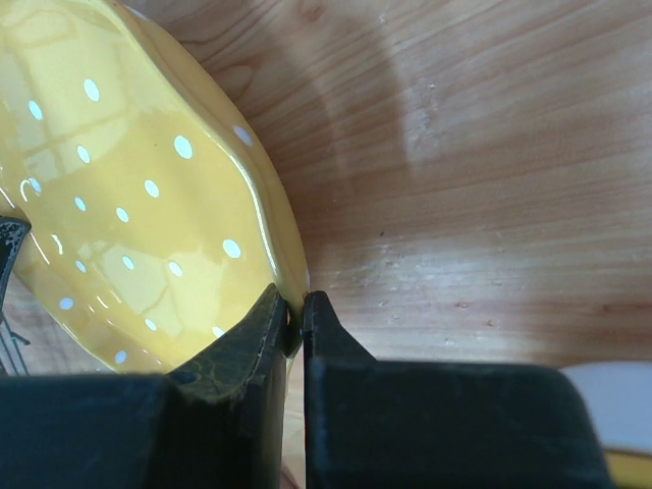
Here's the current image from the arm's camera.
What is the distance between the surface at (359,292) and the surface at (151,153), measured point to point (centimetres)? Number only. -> 9.8
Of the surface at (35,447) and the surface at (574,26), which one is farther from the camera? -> surface at (574,26)
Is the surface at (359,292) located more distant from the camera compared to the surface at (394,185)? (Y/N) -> Y
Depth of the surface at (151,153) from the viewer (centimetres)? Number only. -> 16.6
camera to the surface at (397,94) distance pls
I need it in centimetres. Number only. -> 13.4
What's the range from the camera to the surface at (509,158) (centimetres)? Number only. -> 12.6
